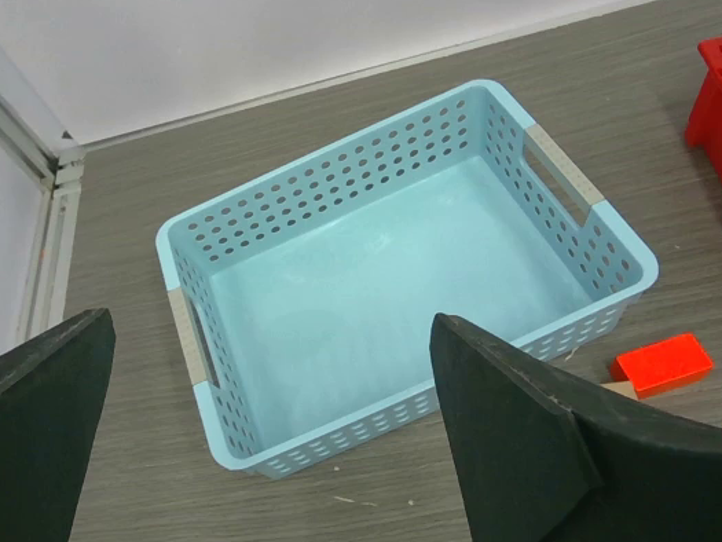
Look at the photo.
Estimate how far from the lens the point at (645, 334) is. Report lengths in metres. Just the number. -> 0.447
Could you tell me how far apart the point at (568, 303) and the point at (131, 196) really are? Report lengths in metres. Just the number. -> 0.426
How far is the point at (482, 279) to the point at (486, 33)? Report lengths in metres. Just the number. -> 0.294
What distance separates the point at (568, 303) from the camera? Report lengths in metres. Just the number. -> 0.463
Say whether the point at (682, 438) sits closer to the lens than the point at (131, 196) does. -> Yes.
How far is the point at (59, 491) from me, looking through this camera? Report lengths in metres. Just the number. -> 0.108
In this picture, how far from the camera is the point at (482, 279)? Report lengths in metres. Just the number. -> 0.483
